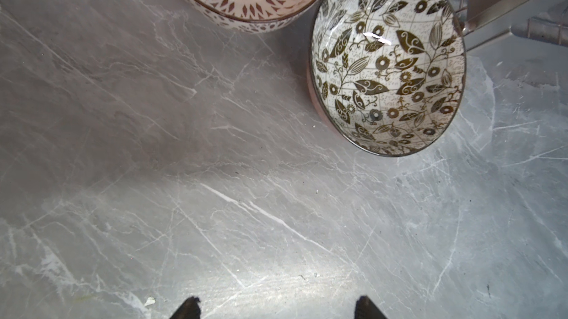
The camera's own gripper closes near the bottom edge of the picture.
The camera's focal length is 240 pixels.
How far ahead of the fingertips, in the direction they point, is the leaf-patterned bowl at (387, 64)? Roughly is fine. About 6 in along the axis.
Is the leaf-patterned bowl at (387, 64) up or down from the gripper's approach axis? It's up in the gripper's frame.
